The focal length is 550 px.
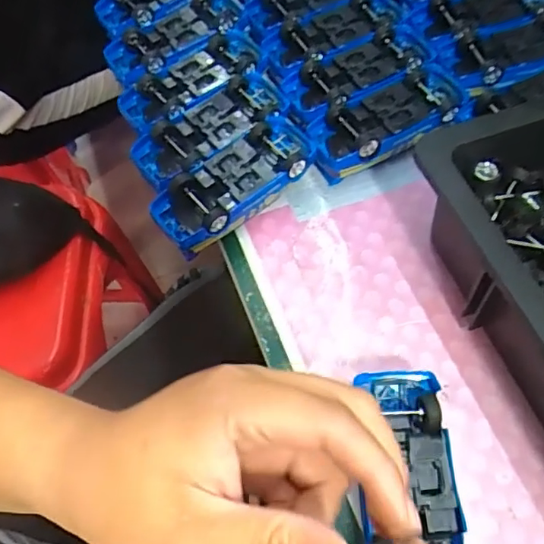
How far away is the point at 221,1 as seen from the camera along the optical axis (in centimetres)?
55.0

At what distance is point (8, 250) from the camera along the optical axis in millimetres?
638

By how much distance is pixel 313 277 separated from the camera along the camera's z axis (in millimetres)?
415

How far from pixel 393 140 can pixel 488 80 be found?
122 mm

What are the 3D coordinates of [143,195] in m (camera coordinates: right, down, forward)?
(-0.338, -0.201, 1.442)

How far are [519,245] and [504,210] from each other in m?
0.030

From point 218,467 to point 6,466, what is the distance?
0.098 meters

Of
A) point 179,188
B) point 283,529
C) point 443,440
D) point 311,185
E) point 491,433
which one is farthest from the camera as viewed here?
point 311,185

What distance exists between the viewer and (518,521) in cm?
32.7

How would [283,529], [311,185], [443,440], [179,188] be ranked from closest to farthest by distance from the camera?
[283,529] < [443,440] < [179,188] < [311,185]

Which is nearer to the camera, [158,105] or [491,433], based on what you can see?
[491,433]

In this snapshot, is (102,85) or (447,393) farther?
(102,85)

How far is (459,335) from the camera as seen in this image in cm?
39.1

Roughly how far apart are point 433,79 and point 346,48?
8.4 centimetres

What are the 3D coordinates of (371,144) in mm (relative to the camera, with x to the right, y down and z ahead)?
(79, -100, 431)

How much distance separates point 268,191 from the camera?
1.367 feet

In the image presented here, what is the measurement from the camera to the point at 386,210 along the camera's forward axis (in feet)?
1.470

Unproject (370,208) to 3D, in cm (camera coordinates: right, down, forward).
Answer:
(8.1, -5.2, 45.0)

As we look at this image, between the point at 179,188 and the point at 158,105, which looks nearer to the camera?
the point at 179,188

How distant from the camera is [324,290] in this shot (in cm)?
40.8

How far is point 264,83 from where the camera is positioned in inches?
18.92

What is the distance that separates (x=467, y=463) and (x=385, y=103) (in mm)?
290

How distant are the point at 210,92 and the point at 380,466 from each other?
1.191 ft
